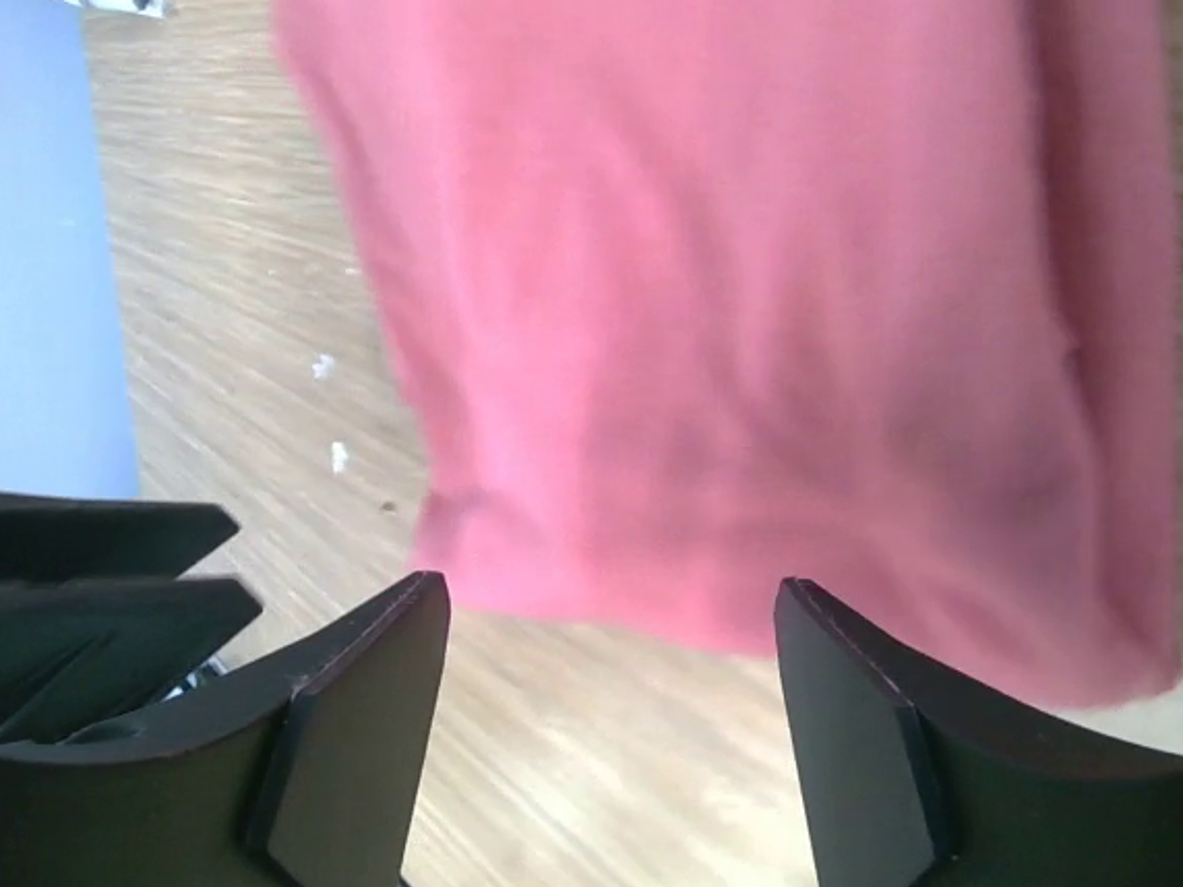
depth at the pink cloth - 190 mm
